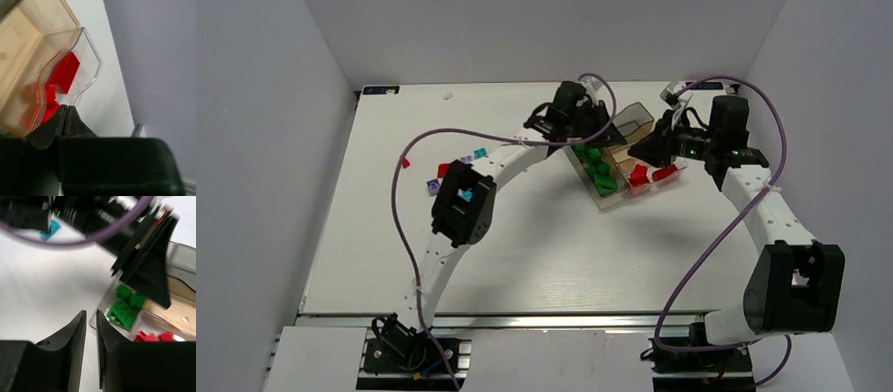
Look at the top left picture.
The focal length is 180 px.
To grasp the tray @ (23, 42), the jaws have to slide left.
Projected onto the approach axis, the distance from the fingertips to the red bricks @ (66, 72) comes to 11.7 cm.
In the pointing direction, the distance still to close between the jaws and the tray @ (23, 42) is 12.3 cm.
